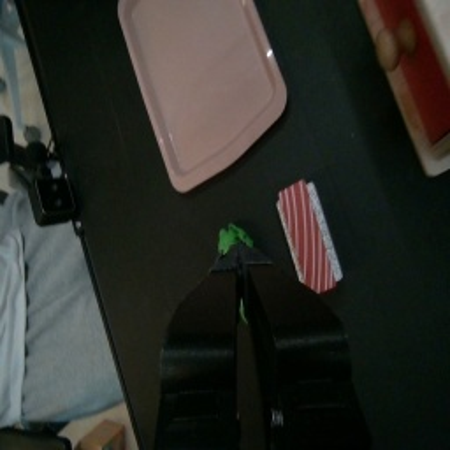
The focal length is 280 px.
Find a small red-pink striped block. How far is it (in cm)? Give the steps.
Location: (312, 234)
Endpoints: (289, 243), (329, 231)
Apparent span = √((329 − 289)² + (243 − 231)²) = 42 px
Physical span ≈ 3.6 cm
Distance = focal length × physical span ÷ apparent span = 280 × 3.6 ÷ 42 = 24.0 cm
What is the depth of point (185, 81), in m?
0.323
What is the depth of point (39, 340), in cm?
53.4
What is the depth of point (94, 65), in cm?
39.3
